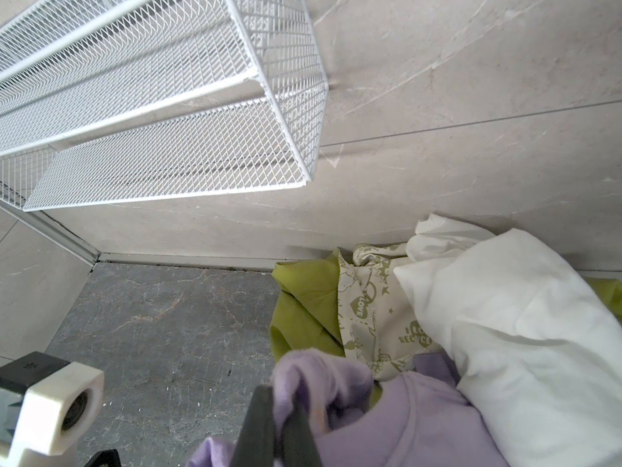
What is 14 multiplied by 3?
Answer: 14 multiplied by 3 is 42.
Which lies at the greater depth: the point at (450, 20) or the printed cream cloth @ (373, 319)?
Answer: the printed cream cloth @ (373, 319)
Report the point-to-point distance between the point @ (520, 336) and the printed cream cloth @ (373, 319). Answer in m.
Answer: 0.147 meters
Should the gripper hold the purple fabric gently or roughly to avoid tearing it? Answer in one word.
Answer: Gently
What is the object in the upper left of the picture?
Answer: It is a white wire mesh rack.
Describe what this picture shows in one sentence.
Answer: A gripper is at a piece of purple fabric beside a pile of white, green and patterned cloth items, with a white mesh rack above a grey floor.
